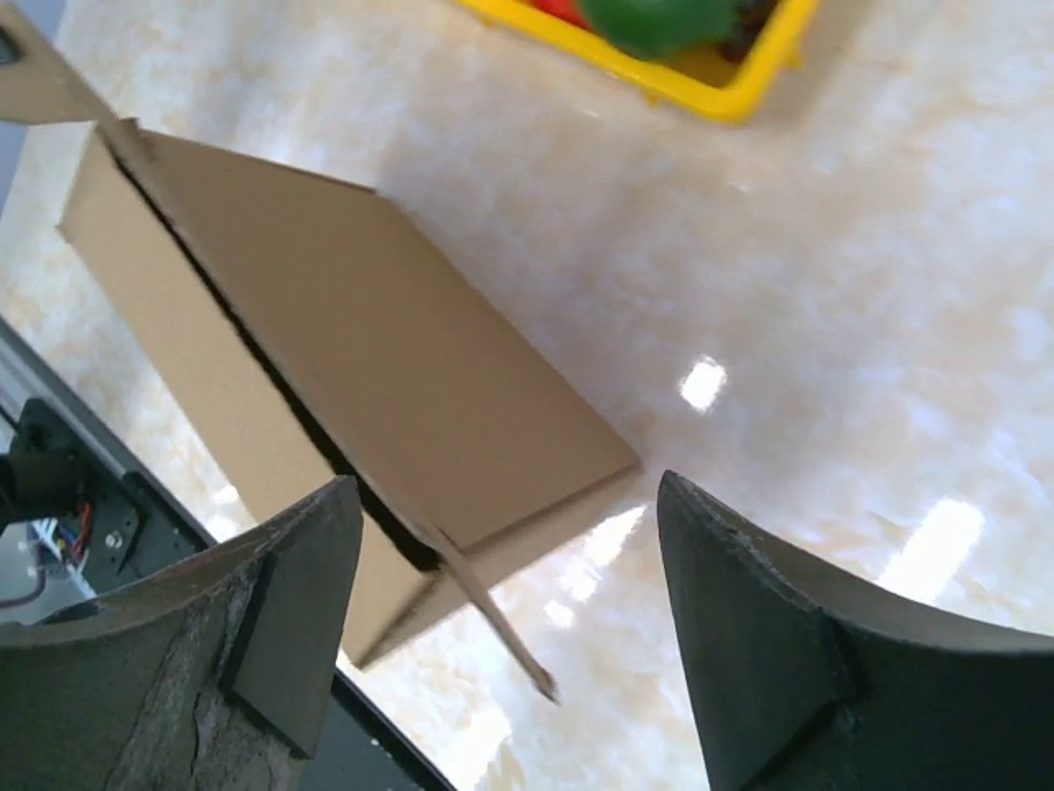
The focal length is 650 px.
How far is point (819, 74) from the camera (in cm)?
32.9
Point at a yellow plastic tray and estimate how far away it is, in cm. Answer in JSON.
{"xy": [718, 98], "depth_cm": 29.1}
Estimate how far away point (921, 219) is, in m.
0.311
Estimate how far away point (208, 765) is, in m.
0.074
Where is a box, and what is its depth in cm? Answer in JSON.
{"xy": [313, 333], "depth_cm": 26.2}
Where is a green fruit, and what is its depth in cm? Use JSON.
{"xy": [646, 28], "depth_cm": 27.4}
